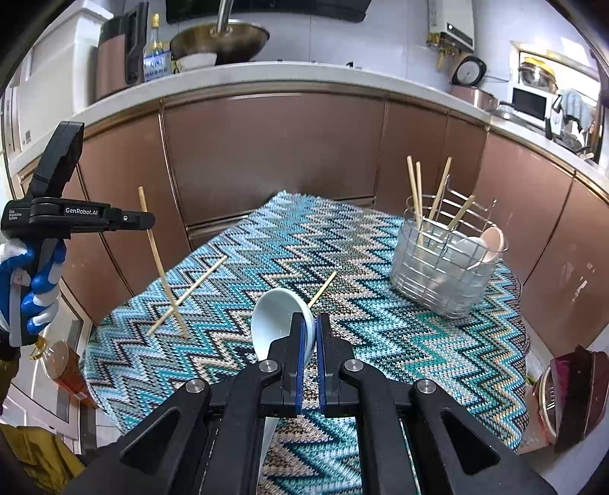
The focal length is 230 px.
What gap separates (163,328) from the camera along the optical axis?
27.1cm

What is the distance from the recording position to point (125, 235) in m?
0.487

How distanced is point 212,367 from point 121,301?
61.8 centimetres

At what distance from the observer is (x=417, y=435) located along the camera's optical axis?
52mm

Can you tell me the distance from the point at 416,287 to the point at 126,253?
705mm

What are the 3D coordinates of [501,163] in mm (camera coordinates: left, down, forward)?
(-809, -403, 683)

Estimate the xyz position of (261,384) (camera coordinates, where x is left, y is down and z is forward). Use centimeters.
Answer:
(1.7, 4.3, 7.1)

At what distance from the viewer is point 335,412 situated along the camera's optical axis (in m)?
0.067

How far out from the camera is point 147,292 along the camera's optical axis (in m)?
0.314

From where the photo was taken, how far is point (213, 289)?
334mm

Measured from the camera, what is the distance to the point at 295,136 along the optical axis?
514mm

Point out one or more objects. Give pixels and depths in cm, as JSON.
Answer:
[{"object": "counter", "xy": [355, 77], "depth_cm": 44.7}, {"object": "pale ceramic spoon", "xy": [272, 316], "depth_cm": 13.8}]

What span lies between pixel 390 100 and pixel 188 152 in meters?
0.544

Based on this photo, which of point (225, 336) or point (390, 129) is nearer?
point (225, 336)

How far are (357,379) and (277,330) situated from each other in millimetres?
72

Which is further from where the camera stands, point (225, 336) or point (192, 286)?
point (192, 286)

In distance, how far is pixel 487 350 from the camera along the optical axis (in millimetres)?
241

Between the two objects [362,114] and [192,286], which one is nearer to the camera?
[192,286]
